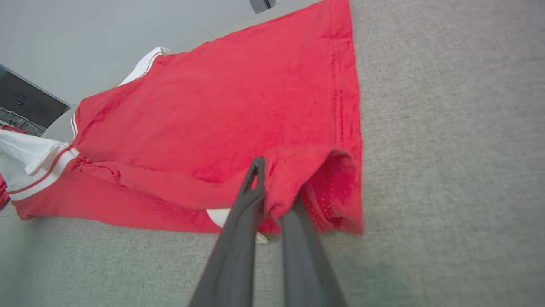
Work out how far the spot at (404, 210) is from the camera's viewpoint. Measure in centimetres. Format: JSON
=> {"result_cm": 10.6}
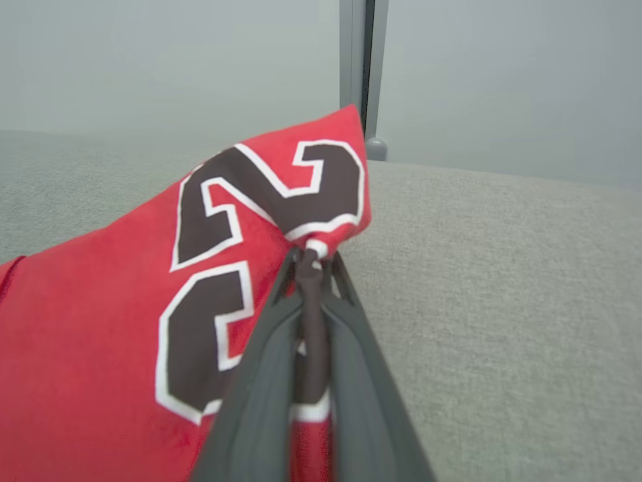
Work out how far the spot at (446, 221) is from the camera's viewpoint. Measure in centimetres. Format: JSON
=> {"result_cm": 22.1}
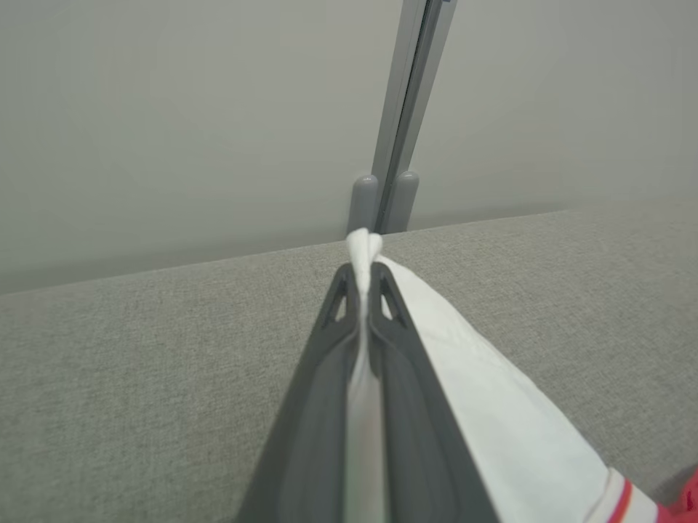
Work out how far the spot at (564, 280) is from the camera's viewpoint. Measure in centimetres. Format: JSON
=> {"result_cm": 24.1}
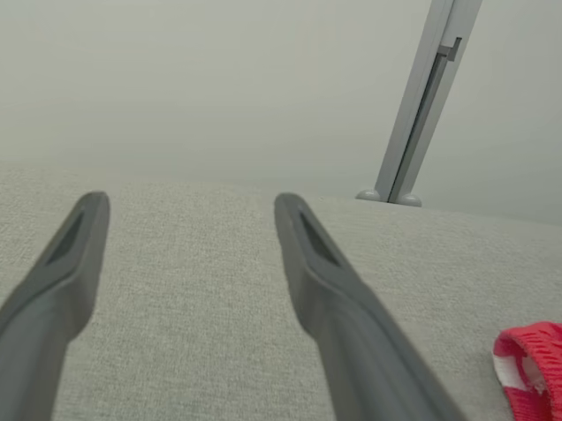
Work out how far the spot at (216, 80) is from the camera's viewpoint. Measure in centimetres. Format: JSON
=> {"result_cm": 66.0}
